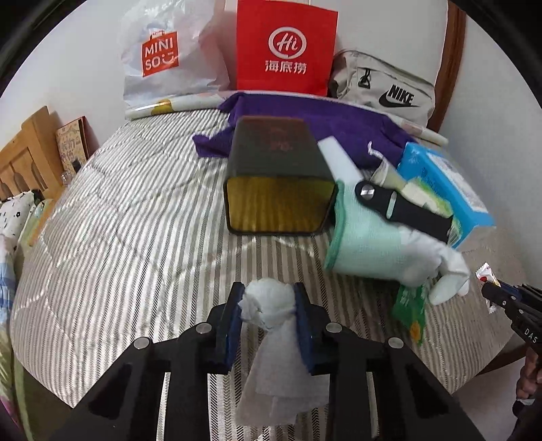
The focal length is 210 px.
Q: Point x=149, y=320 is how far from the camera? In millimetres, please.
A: That's 124 millimetres.
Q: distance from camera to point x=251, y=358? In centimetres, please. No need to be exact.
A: I'd estimate 12 centimetres.
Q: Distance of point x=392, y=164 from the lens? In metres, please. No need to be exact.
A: The camera is 0.26 metres from point x=392, y=164.
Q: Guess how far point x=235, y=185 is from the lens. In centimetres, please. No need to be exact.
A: About 13 centimetres.
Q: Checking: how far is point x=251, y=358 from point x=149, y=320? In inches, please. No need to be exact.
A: It's about 3 inches.
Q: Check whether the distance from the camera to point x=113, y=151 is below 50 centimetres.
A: Yep.
